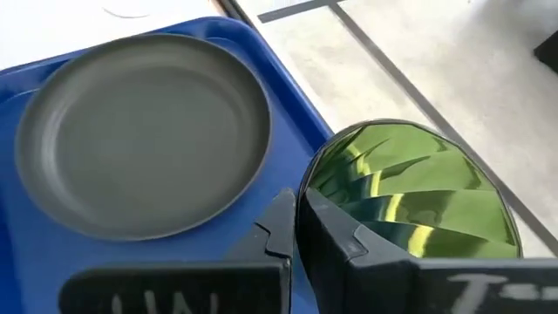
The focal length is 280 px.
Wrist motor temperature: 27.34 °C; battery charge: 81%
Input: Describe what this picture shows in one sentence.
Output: A gripper is at a shiny green cup-like object with a ridged pattern, next to a dark grey round plate on a blue tray, with a tiled floor beyond.
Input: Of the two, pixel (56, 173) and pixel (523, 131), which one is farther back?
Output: The farther one is pixel (523, 131).
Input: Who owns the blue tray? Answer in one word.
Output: Unknown
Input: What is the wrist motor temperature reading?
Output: 27.34 °C
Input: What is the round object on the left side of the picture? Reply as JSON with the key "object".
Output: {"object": "plate"}
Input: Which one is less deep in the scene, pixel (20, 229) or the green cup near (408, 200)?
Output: The green cup near (408, 200) is nearer.
